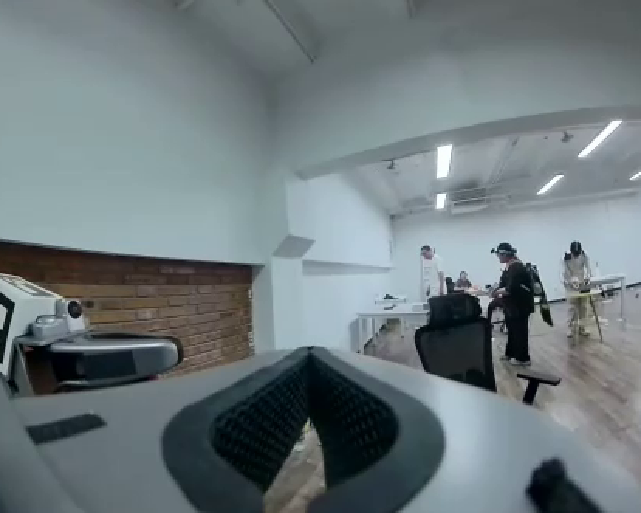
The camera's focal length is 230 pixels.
Prompt: Work out how far the surface at (401, 281) is from the surface at (171, 222). I need it in m. Leave out the unit.
Response: 6.28

Prompt: Give me the depth of the surface at (171, 222). I need it in m. Leave out the unit.
Response: 1.07

Prompt: What's the z-distance of the surface at (126, 371) from the camera, in m? Leave out the unit.
Response: 0.15

Prompt: What's the additional depth of the surface at (353, 267) compared with the surface at (285, 99), in m? Leave out the unit.
Response: 2.15

